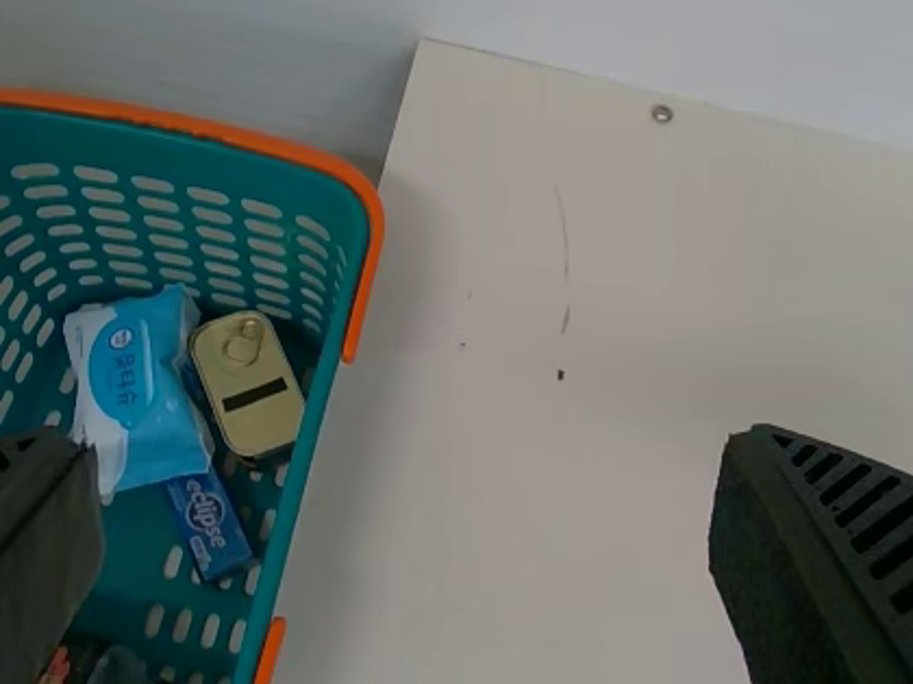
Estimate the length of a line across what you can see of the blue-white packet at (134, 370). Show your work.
True size: about 12.7 cm
Edges: (128, 297), (145, 483)
Apparent size = sqrt((145 - 128)^2 + (483 - 297)^2) = 187 px
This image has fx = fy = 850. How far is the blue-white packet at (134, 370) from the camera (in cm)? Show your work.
Depth = focal length * true size / apparent size = 850 * 12.7 / 187 = 57.7 cm
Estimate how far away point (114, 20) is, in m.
0.606
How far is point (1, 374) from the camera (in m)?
0.544
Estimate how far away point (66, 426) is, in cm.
58.6
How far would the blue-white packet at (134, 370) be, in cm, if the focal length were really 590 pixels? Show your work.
Depth = focal length * true size / apparent size = 590 * 12.7 / 187 = 40.1 cm
